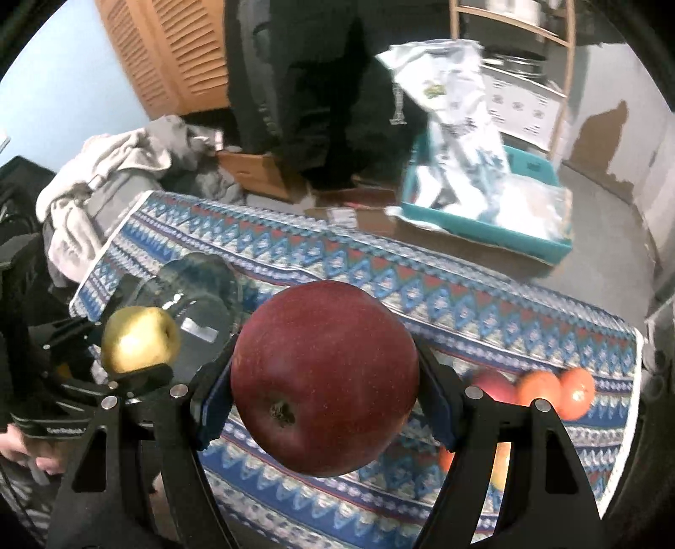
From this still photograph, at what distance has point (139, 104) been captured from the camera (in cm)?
80.1

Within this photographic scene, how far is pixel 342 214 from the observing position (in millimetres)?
716

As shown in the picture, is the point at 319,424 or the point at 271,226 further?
the point at 271,226

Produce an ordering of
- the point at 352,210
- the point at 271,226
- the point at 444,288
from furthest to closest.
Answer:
the point at 352,210
the point at 271,226
the point at 444,288

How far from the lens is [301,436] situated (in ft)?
0.227

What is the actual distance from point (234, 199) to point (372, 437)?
41.25 inches

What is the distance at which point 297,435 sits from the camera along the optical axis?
7.0 cm

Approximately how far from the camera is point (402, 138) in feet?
1.593

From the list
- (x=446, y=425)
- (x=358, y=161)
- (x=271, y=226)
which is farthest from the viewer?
(x=358, y=161)

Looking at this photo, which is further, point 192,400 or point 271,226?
point 271,226

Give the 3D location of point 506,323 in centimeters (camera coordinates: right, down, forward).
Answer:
(22.8, 6.3, 26.7)

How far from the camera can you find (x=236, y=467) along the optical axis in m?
0.223

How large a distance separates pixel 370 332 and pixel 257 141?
0.676m

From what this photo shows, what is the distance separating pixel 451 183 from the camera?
1.405ft

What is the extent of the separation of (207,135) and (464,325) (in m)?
1.054

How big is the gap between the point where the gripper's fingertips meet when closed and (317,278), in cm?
20.5

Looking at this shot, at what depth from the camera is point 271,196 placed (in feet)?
3.262

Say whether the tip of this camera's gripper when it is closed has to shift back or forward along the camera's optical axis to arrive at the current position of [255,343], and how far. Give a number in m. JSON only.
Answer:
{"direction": "back", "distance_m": 0.048}

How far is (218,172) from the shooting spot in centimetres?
93.1

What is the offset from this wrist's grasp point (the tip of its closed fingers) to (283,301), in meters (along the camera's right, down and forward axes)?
(-0.016, -0.027, -0.038)

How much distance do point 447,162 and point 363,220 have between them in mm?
315

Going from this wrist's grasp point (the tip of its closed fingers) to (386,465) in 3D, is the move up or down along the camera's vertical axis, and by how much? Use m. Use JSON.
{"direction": "down", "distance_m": 0.174}

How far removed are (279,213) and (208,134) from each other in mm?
740

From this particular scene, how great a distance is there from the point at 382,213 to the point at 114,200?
2.423 ft

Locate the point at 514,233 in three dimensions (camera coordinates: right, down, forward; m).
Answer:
(0.316, -0.067, 0.353)

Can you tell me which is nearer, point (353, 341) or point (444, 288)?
point (353, 341)

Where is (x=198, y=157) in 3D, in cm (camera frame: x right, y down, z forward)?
(-46.8, -42.2, 80.4)
